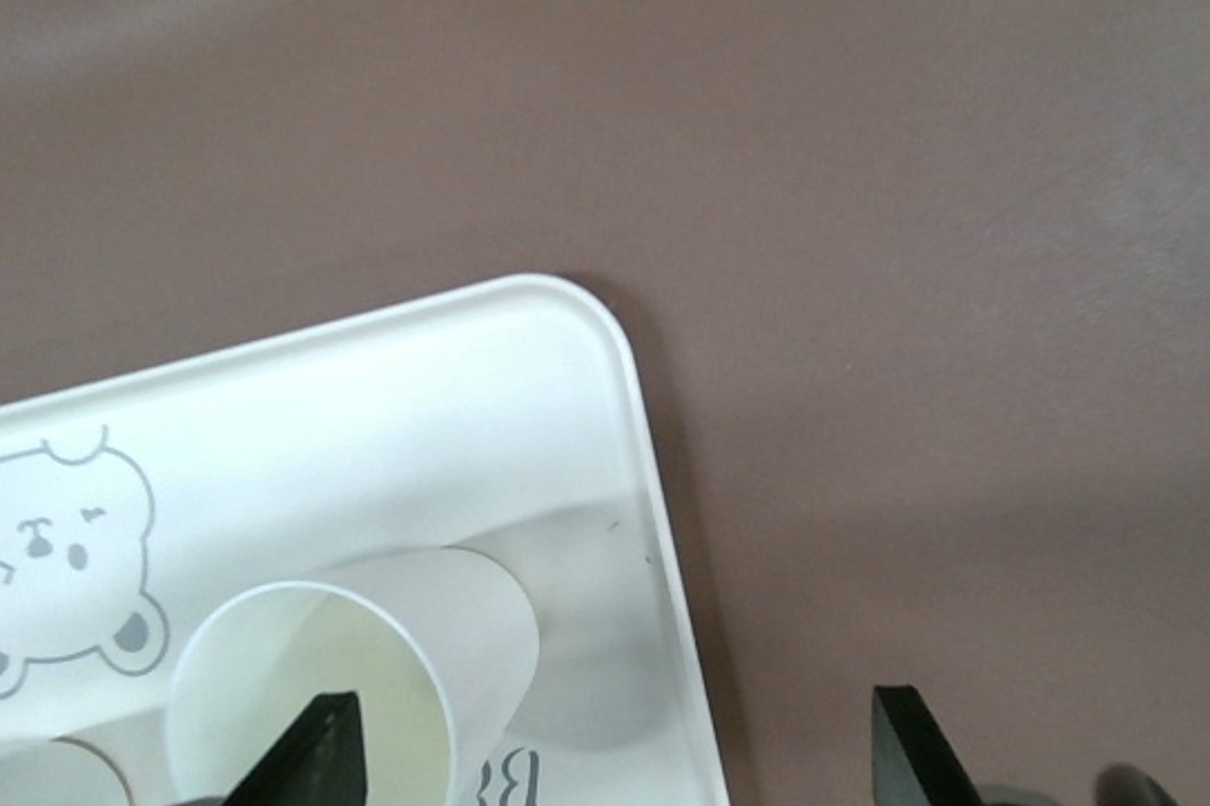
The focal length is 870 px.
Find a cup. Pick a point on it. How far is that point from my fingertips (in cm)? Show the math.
Where the fingertips would meet: at (617, 702), depth ≈ 16.4 cm
Cup: at (428, 631), depth ≈ 19.8 cm
Ahead = object depth − fingertip depth = 19.8 − 16.4 = 3.4 cm
Right of the fingertips ≈ -4.6 cm
Down from the fingertips ≈ -0.4 cm
Straight-line distance = √(ahead² + right² + down²) = √(3.4² + (-4.6)² + (-0.4)²) = 5.7 cm
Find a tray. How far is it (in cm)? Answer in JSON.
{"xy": [473, 417], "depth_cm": 27.4}
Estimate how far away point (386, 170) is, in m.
0.28
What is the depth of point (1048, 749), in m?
0.24
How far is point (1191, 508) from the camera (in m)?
0.23
